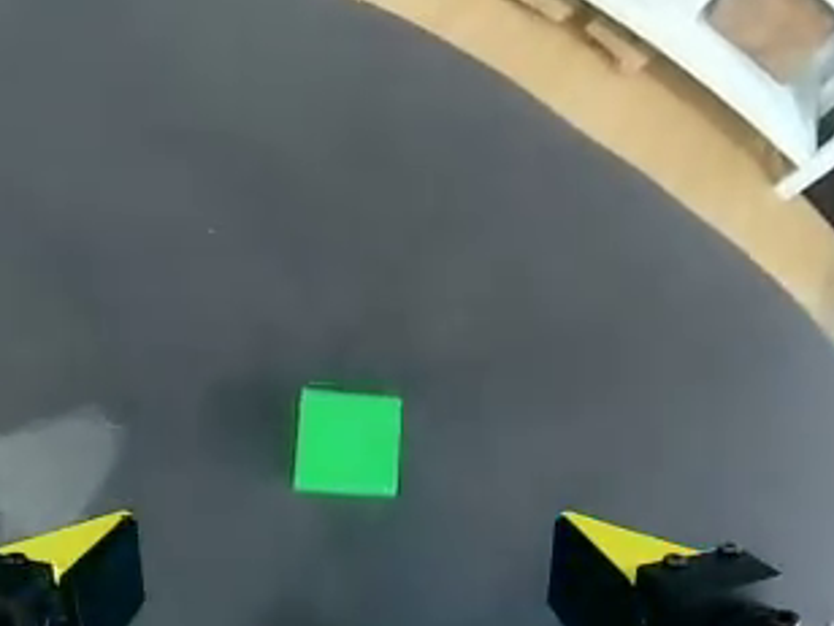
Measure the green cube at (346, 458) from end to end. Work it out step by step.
Actual size: about 3.0 cm
Opposite edges: (343, 497), (352, 392)
Size in pixels = sqrt((352 - 343)^2 + (497 - 392)^2) = 105 px
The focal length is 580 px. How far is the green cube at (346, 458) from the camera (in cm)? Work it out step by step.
Depth = focal length * actual size / size in pixels = 580 * 3.0 / 105 = 16.6 cm
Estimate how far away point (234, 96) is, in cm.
22.4
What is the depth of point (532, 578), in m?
0.18
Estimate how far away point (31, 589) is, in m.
0.06
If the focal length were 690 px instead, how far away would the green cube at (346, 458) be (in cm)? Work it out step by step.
Depth = focal length * actual size / size in pixels = 690 * 3.0 / 105 = 19.7 cm
